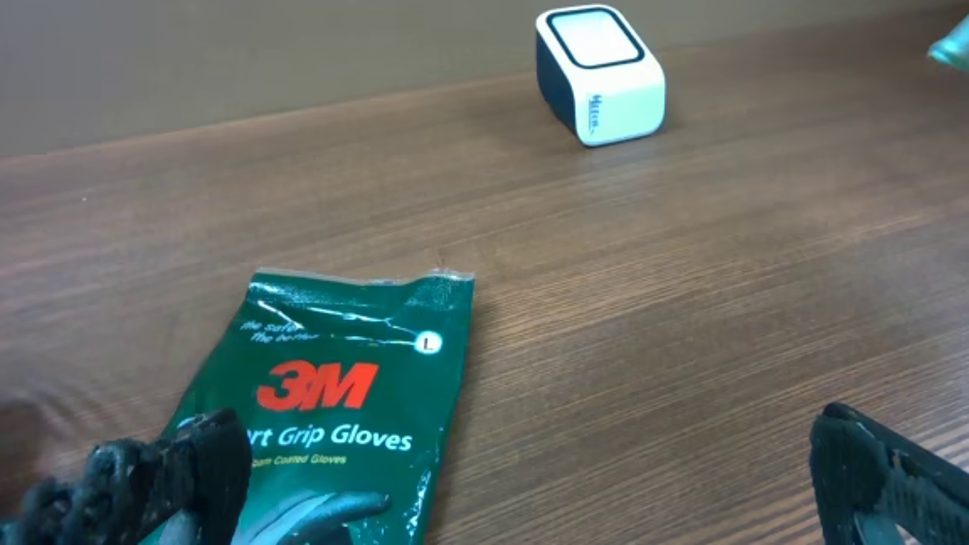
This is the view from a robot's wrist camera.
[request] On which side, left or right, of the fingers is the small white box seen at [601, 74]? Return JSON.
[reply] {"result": "right"}
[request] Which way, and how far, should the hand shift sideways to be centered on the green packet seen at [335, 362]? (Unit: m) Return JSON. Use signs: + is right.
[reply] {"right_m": -0.102}
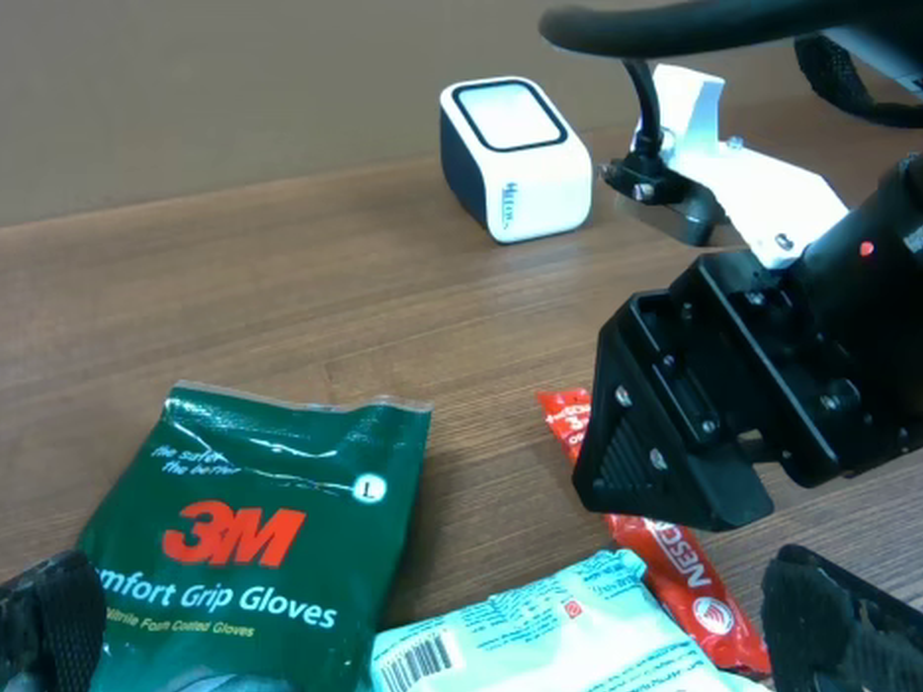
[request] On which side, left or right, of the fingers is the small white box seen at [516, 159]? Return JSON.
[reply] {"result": "right"}
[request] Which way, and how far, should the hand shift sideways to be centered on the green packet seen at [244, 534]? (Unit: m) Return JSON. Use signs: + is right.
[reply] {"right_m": -0.078}
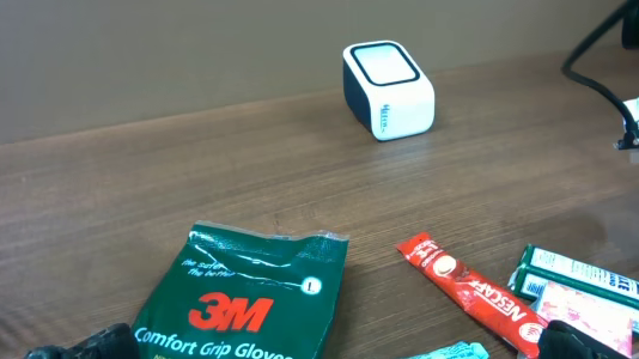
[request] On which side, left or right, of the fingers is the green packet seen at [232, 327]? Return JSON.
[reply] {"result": "left"}
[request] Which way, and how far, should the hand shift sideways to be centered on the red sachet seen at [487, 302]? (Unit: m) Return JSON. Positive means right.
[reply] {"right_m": 0.099}
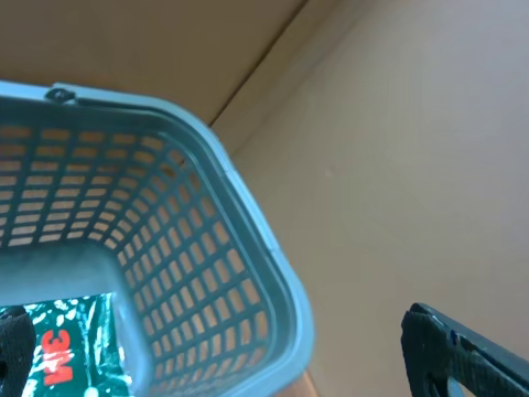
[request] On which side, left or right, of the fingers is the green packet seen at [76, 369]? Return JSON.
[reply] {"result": "left"}
